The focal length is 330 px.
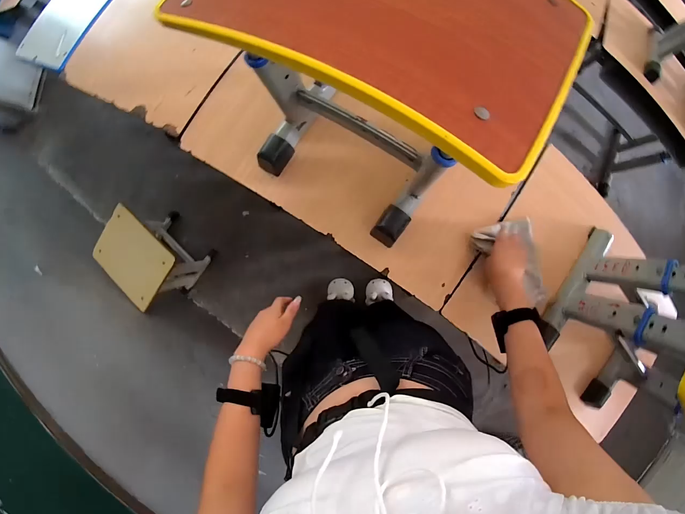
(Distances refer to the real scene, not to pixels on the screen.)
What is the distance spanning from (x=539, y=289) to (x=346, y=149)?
47.1 centimetres

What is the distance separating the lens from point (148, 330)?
36.51 inches

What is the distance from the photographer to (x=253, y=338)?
476mm

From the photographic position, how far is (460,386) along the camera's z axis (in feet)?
1.403

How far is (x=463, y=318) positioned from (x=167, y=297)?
108.4cm

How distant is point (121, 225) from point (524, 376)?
3.938ft

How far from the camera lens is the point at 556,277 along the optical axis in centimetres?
59.0

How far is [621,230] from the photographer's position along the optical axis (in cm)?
56.6

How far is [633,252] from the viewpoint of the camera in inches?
21.95

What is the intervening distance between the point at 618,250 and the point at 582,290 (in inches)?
6.76

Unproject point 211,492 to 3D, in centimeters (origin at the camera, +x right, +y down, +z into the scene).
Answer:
(-15.6, 27.5, 29.9)

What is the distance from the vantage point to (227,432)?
370mm

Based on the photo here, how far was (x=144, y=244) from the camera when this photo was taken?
975mm

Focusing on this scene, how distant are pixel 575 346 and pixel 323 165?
72.3 cm

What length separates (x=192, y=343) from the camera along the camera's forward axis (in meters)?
1.040

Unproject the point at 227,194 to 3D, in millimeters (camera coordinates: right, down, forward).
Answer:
(-475, -270, 1326)

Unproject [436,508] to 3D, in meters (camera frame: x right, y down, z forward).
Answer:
(0.065, 0.163, 0.167)

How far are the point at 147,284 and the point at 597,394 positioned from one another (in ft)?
4.391
